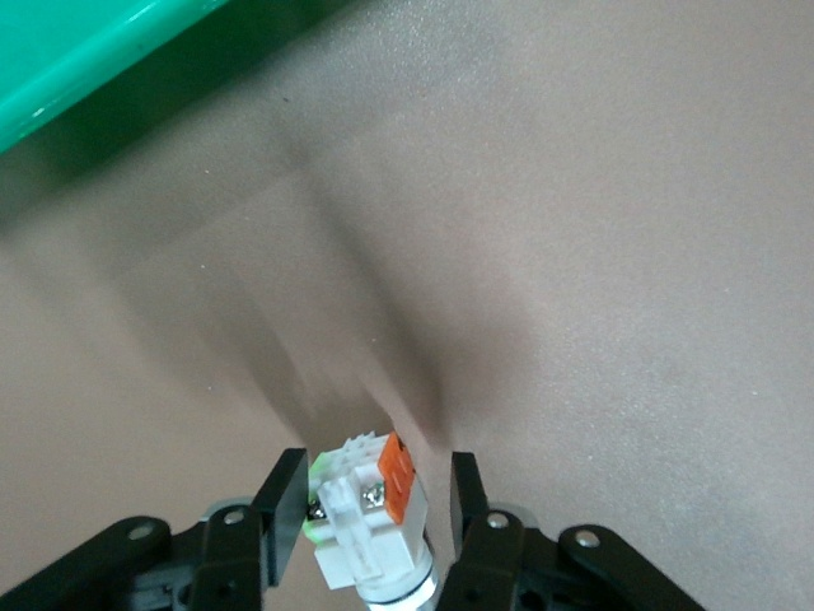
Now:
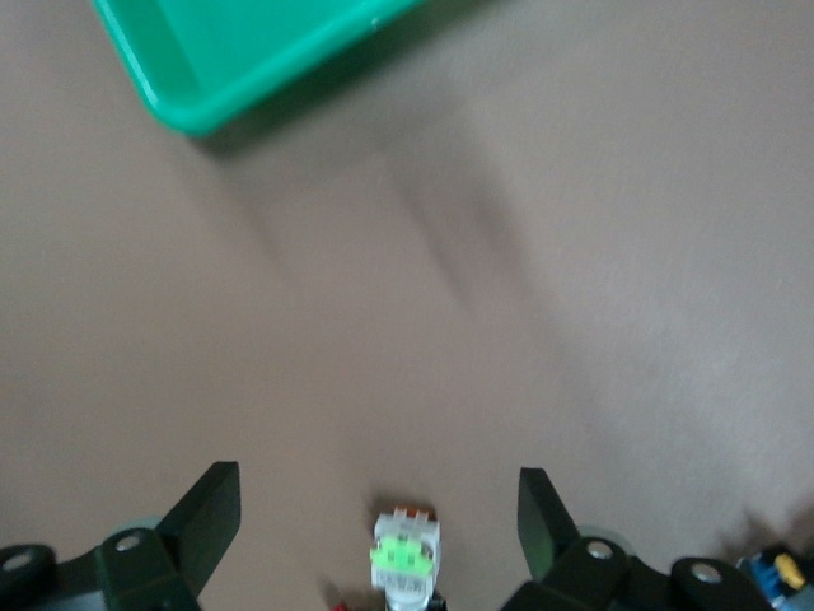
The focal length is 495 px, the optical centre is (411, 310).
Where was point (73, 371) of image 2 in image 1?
out of view
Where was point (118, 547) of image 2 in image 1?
on the gripper
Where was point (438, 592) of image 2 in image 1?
out of view
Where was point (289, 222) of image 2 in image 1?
[82, 326]
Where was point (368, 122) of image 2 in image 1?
[178, 188]
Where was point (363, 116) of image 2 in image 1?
[170, 179]
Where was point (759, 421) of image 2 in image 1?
[748, 580]
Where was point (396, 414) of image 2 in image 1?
hidden
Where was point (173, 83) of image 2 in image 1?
out of view
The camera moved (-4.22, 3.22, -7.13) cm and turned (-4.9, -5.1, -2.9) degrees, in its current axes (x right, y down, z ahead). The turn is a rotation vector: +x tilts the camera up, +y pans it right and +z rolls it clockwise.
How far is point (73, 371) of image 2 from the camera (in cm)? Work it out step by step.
Match in image 1: out of view, so can't triangulate
Estimated depth ≈ 33.4 cm
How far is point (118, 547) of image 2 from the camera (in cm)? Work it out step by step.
Match in image 1: it moves with the camera, so can't triangulate
Estimated depth ≈ 10.3 cm
